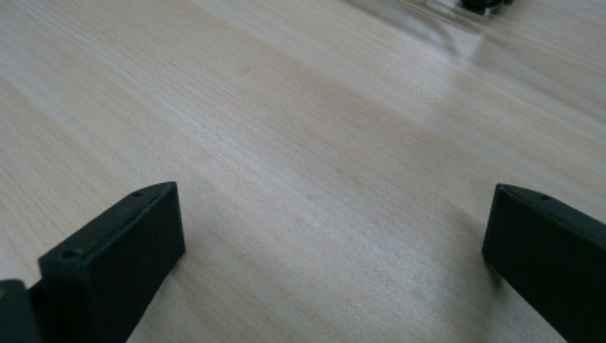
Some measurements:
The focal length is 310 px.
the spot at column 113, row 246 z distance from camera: 2.2 in
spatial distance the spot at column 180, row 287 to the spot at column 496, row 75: 5.8 in
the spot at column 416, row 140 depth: 4.6 in
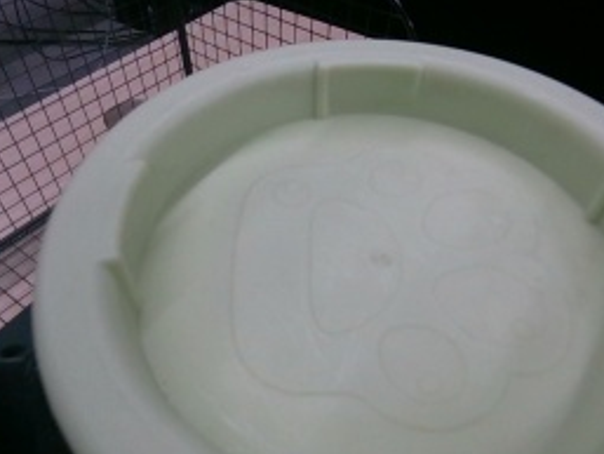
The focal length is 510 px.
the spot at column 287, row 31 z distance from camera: 23.2 in
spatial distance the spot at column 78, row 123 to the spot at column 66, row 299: 17.1 in
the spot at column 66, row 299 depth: 2.4 in
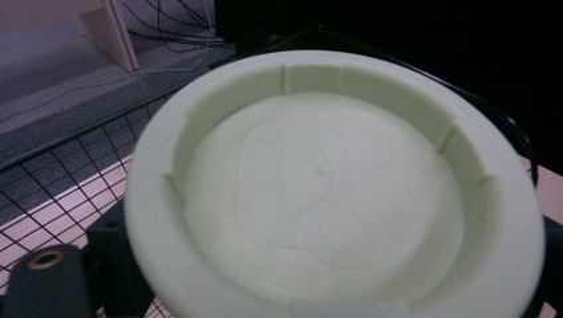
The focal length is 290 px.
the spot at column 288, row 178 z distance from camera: 3.1 in
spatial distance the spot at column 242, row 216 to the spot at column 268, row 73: 1.9 in
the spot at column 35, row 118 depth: 44.2 in
